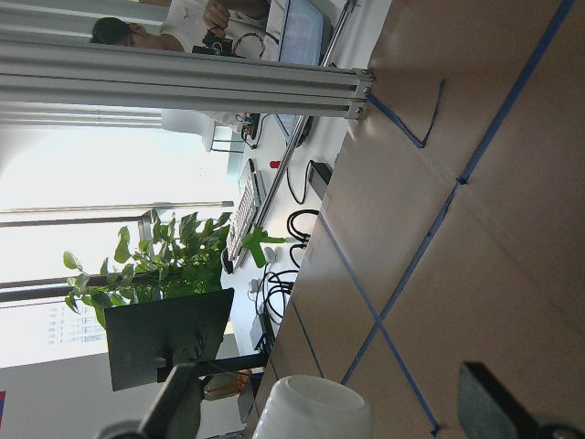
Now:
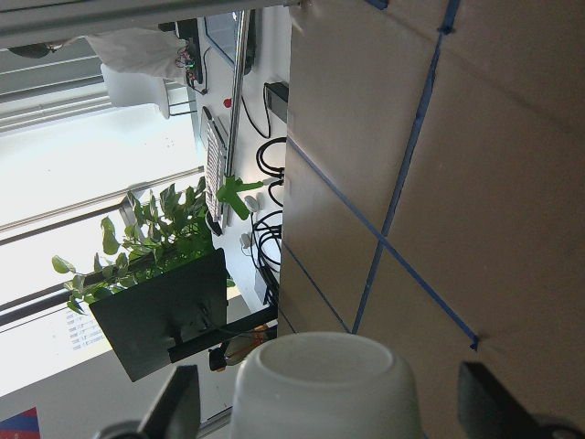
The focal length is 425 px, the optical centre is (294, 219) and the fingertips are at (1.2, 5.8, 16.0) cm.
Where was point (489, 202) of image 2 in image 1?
[468, 317]
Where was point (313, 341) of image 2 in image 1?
[318, 382]
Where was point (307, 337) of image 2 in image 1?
[314, 379]
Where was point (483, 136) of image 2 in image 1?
[474, 267]
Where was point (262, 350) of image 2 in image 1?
[289, 379]
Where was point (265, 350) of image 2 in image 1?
[290, 379]
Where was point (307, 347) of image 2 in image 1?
[315, 385]
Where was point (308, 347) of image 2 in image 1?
[315, 385]
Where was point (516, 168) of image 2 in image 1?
[493, 299]
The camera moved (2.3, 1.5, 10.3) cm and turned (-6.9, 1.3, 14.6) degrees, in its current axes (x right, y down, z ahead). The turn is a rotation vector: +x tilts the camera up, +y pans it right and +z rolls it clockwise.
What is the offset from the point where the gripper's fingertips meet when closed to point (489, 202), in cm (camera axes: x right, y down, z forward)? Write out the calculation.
Same point in image 1: (468, 317)
Lens distortion: small
Corrected for the turn = (468, 317) rotated by (6.9, -1.3, -14.6) degrees = (467, 220)
Parallax in x = 467 − 489 = -22 px
Pixels from centre = 467 − 294 = 173 px
Depth = (focal length × move right − pixels from centre × move ahead) / parallax = (425 × 2.3 − 173 × 10.3) / (-22) = (977.5 − 1781.9) / (-22) = -804.4 / (-22) = 36.6 cm
Right of the camera = (x − centre x) × depth / focal length = (489 − 294) × 36.6 / 425 = 16.8 cm
Down from the camera = (y − centre y) × depth / focal length = (202 − 219) × 36.6 / 425 = -1.5 cm
From the fingertips = (right, down, depth) − fingertips = (16.8, -1.5, 36.6) − (1.2, 5.8, 16.0) = (15.6, -7.3, 20.6) cm
Between the fingers? no
